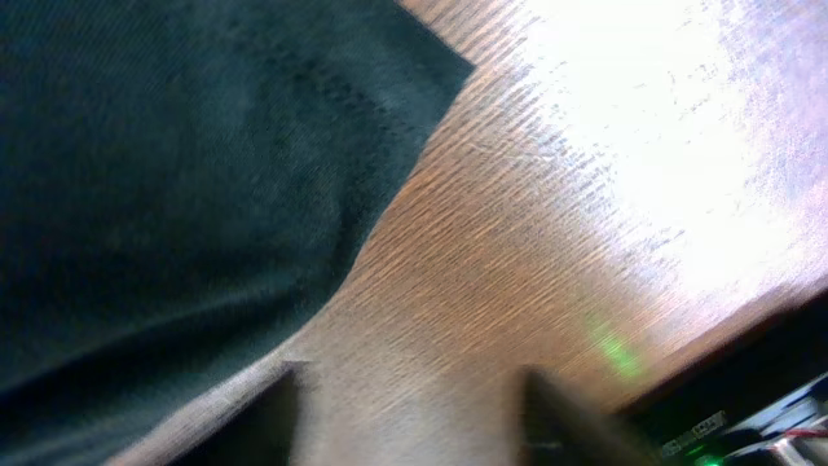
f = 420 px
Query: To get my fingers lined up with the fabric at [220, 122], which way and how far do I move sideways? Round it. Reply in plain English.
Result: The off-center distance of the fabric at [220, 122] from the gripper centerline is 4 cm to the left.
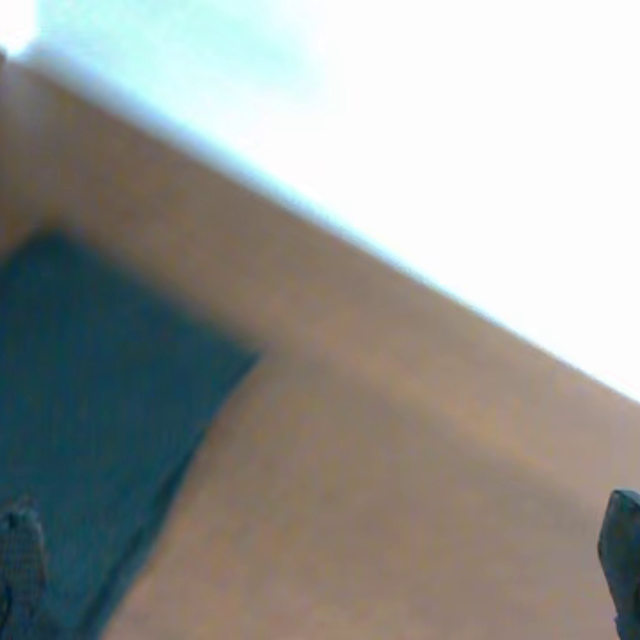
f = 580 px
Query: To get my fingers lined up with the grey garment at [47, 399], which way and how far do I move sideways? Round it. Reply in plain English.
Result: The off-center distance of the grey garment at [47, 399] from the gripper centerline is 20 cm to the left.
